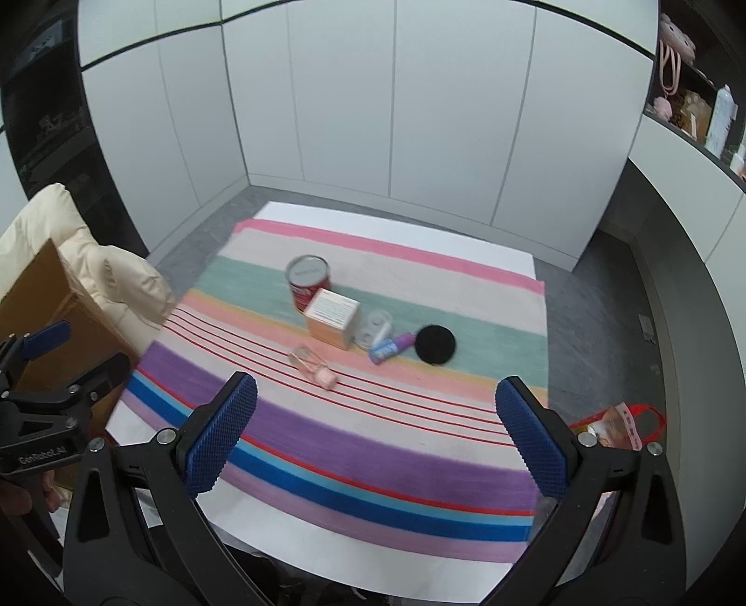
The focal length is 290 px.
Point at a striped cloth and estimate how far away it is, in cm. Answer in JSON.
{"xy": [405, 457], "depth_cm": 26.8}
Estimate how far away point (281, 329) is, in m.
0.37
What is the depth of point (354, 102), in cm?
96.8
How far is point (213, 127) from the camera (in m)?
1.12
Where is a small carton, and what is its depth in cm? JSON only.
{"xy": [330, 314], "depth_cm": 32.5}
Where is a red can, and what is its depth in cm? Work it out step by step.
Position in the image: (307, 274)
Opposite edges: (290, 287), (329, 275)
Size in the image = sqrt((329 - 290)^2 + (287 - 275)^2) = 41 px
Real size ≈ 5.1 cm
Distance = focal length * real size / size in the image = 290 * 5.1 / 41 = 36.1 cm
